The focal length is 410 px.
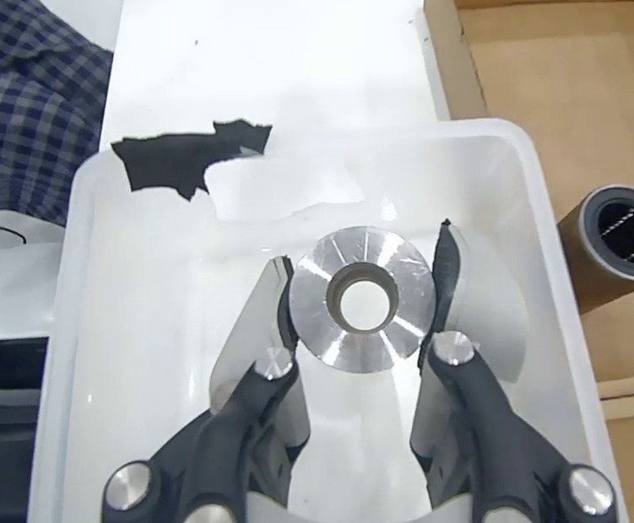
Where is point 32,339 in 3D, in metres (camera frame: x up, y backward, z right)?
(-0.094, -0.526, -0.343)

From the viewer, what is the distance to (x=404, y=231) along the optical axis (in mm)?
255

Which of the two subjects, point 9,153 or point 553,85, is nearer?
point 553,85

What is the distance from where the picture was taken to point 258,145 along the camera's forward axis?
0.177 meters

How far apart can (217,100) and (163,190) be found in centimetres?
14.7

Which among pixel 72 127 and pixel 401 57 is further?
pixel 72 127

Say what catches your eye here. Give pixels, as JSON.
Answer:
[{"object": "silver metal disc", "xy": [394, 328]}, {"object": "clear plastic bin", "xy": [560, 302]}]

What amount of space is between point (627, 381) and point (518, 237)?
78 millimetres

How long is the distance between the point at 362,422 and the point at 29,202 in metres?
0.499

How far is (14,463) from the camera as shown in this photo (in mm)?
547

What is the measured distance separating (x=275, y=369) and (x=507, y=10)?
36.6 centimetres

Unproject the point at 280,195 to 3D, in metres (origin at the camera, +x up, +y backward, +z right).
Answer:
(0.034, -0.210, -0.019)

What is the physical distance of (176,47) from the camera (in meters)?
0.342

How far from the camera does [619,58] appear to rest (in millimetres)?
283

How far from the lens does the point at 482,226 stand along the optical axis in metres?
0.211

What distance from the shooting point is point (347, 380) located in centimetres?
23.3

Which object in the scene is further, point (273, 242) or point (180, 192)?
point (273, 242)

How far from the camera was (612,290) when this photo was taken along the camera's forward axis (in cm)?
17.4
